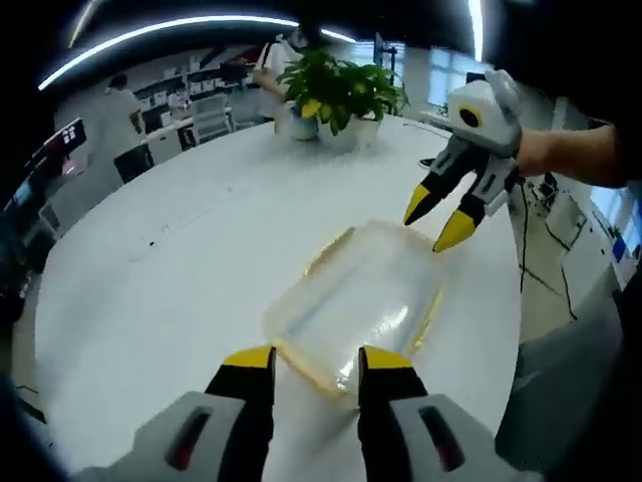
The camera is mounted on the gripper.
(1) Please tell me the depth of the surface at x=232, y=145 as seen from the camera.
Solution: Somewhere near 0.710m.
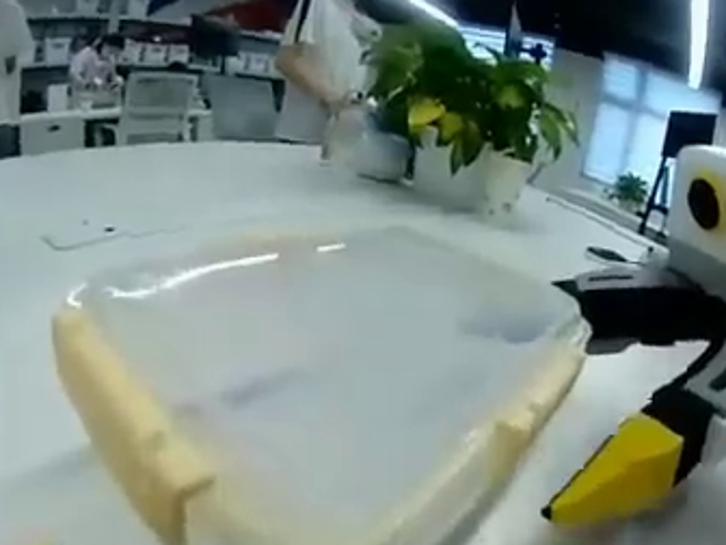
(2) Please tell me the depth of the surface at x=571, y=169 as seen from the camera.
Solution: Somewhere near 5.107m.
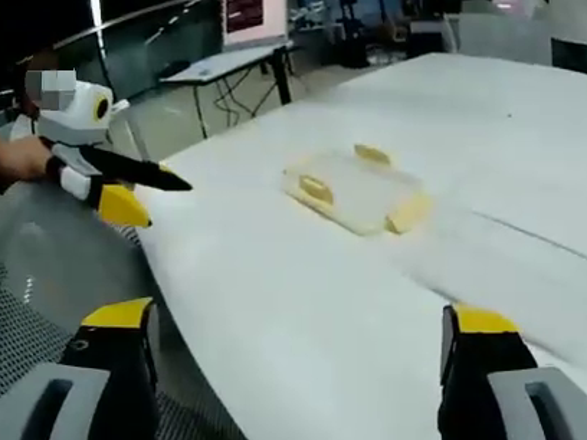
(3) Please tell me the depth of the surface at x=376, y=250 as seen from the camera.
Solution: Somewhere near 0.275m.
